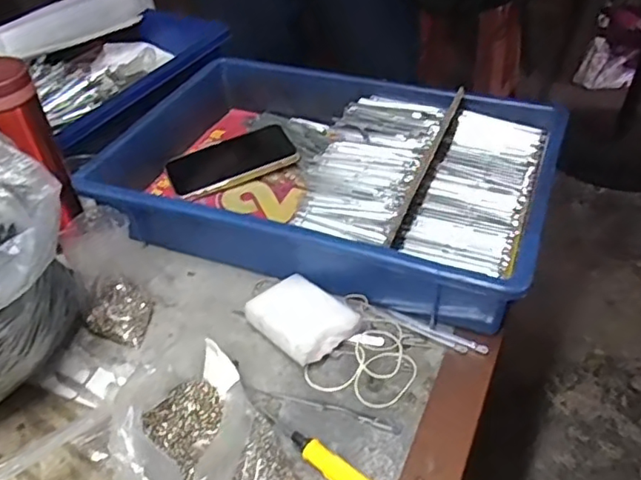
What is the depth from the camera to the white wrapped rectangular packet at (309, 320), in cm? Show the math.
Opposite edges: (267, 288), (337, 346)
Physical span across the view ≈ 7.8 cm
Span in the image = √((337 − 267)² + (346 − 288)²) = 91 px
Focal length ≈ 580 px
Depth = focal length × physical span ÷ span in the image = 580 × 7.8 ÷ 91 = 49.7 cm
